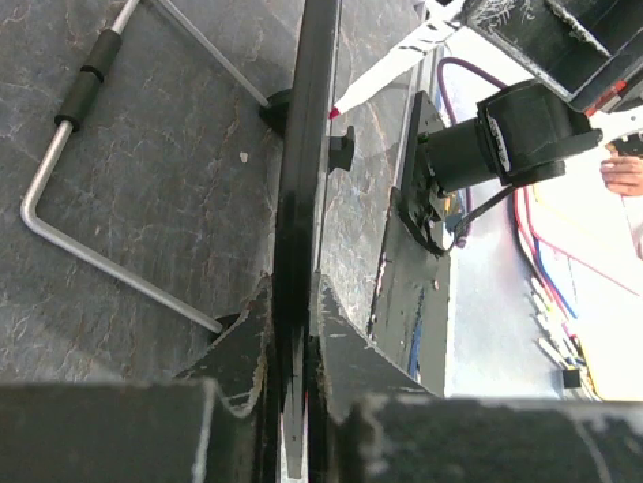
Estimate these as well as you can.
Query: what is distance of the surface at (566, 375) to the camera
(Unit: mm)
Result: Its depth is about 822 mm.
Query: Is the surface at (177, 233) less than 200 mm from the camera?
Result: nope
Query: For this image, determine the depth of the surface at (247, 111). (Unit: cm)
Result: Estimated at 31.9 cm.
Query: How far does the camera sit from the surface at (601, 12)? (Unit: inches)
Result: It's about 8.7 in away.
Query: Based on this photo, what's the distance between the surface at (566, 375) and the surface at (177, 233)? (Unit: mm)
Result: I get 749 mm.
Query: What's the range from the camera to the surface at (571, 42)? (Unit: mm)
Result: Depth: 227 mm.
